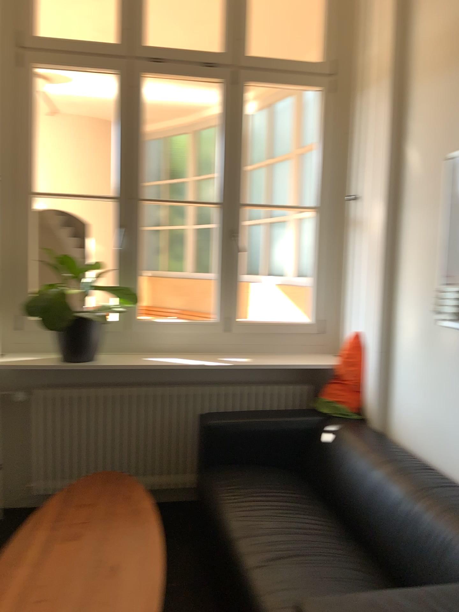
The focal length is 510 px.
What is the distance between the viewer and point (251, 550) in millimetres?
1814

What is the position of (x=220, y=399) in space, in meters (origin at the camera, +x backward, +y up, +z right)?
(-3.05, -0.57, -0.06)

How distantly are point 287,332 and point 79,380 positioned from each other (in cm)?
131

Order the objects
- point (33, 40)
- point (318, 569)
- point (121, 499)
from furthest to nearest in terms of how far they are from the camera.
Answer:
point (33, 40) > point (121, 499) > point (318, 569)

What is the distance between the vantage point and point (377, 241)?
2686mm

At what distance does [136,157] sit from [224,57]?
2.64 feet

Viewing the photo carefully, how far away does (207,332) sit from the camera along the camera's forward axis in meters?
3.18

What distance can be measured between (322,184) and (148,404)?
175 centimetres

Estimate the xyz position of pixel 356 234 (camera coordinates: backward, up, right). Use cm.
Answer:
(-301, 41, 74)

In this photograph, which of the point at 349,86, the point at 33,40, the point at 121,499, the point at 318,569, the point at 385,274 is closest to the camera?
the point at 318,569

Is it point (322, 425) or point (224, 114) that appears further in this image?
point (224, 114)

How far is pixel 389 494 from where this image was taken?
1.91m

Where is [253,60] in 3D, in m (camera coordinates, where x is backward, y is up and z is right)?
(-3.07, 1.47, 0.14)

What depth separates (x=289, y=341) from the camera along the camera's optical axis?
3258mm

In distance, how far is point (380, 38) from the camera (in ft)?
8.77

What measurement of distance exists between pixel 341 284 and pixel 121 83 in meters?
1.79

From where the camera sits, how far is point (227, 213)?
121 inches

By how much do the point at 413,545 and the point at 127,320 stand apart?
1.94 meters

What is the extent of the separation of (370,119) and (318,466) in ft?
6.14

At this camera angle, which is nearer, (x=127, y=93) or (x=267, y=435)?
(x=267, y=435)

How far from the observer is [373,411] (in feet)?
8.88

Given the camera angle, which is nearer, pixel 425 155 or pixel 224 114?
pixel 425 155

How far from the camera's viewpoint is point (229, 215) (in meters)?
3.08
